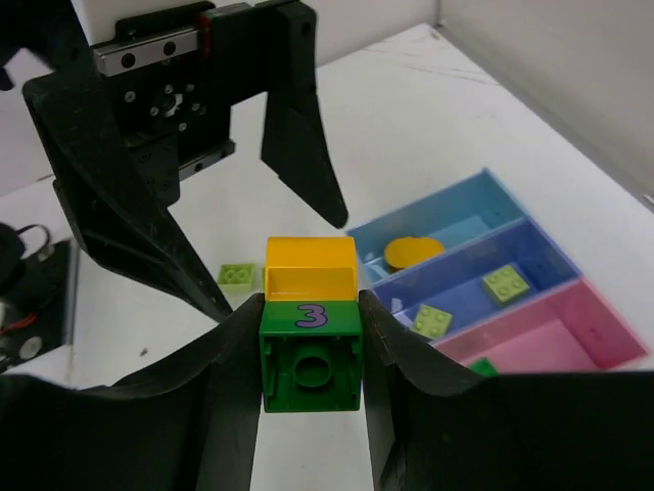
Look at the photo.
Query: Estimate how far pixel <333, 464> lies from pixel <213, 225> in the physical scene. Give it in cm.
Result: Estimated: 36.0 cm.
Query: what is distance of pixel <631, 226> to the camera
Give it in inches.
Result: About 16.8 in.
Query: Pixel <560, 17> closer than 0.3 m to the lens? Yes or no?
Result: No
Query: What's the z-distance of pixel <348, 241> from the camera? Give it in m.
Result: Looks like 0.148 m.
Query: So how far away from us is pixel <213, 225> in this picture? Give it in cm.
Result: I'd say 58.4 cm.
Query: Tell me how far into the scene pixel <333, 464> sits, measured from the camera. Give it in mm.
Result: Maybe 371 mm.
